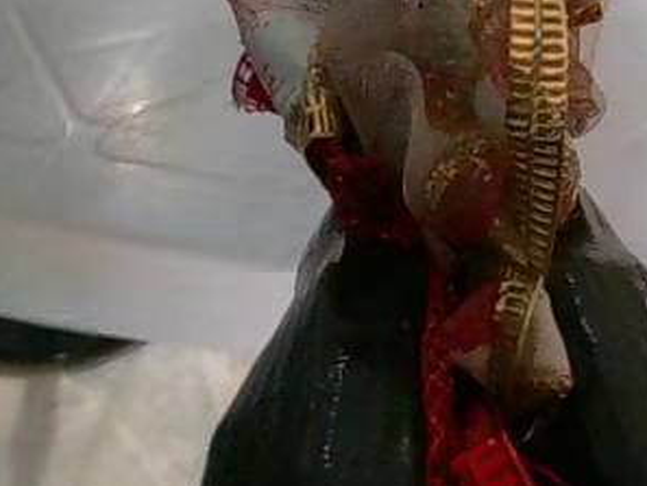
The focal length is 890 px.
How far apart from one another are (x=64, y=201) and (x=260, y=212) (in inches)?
2.29

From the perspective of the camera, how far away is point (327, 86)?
3.02 inches

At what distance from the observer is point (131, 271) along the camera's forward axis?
0.255 metres

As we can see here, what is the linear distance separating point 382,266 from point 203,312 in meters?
0.192

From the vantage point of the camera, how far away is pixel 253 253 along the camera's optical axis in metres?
0.248

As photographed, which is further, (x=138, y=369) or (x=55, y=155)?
(x=138, y=369)

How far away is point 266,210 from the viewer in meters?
0.264

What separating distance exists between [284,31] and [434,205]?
2.9 cm

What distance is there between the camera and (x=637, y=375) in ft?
0.202

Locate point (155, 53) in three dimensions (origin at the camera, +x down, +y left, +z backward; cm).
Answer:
(-7.2, 6.4, -33.5)

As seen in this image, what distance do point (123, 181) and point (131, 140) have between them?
2.2 centimetres

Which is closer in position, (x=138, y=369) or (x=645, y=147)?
(x=645, y=147)

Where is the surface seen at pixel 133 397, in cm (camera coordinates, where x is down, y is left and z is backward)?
(18.6, 23.1, -111.2)

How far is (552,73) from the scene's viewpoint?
0.210 ft

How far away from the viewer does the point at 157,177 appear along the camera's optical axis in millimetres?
276

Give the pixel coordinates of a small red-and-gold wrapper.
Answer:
(432, 105)

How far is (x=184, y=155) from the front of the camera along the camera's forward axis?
0.933 feet

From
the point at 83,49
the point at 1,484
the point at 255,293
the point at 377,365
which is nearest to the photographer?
the point at 377,365
